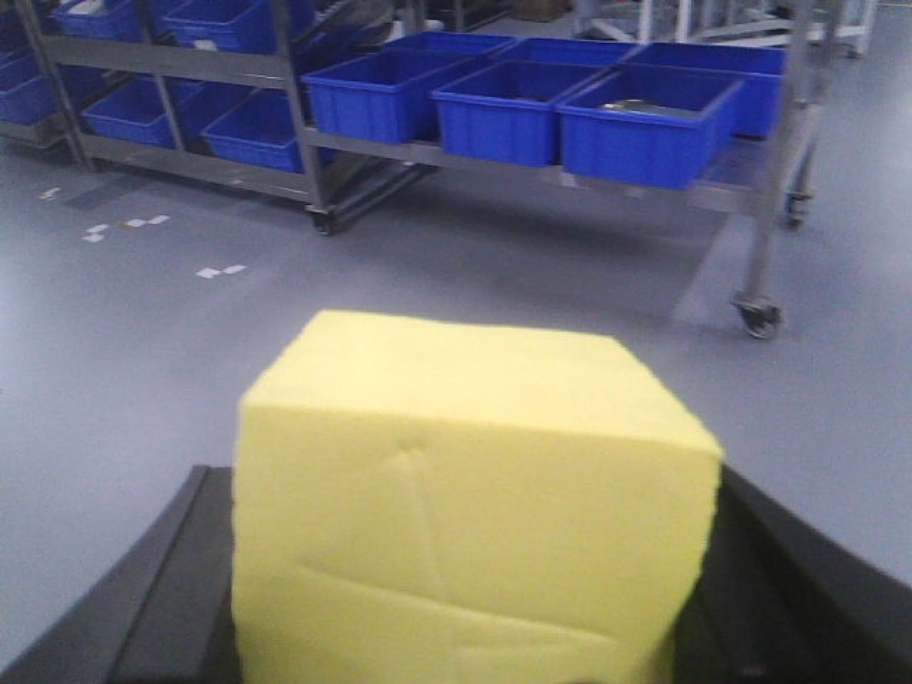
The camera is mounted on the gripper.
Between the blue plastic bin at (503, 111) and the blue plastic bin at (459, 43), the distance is 72.4 cm.
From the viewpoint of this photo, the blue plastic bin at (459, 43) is 238.5 cm away.
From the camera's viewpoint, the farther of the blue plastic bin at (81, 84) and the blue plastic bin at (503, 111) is the blue plastic bin at (81, 84).
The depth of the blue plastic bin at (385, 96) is 196.3 cm.
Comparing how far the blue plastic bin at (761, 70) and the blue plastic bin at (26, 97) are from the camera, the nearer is the blue plastic bin at (761, 70).
